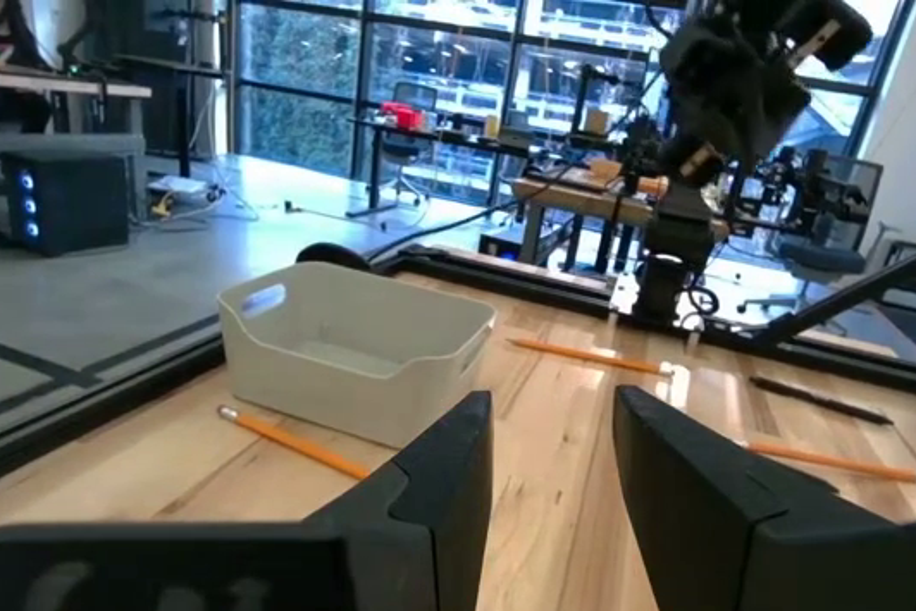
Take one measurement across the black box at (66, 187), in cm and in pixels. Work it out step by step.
True size ≈ 50.3 cm
Edge pixels: (64, 152), (72, 250)
Apparent size = √((72 - 64)² + (250 - 152)²) = 98 px
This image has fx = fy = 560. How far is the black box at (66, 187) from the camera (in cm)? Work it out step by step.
Distance from the camera = focal length × true size / apparent size = 560 × 50.3 / 98 = 287.4 cm
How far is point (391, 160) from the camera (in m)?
4.591
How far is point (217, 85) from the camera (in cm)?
438.1
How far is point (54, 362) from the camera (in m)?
1.952
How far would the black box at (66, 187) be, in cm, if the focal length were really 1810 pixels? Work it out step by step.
Distance from the camera = focal length × true size / apparent size = 1810 × 50.3 / 98 = 929.0 cm
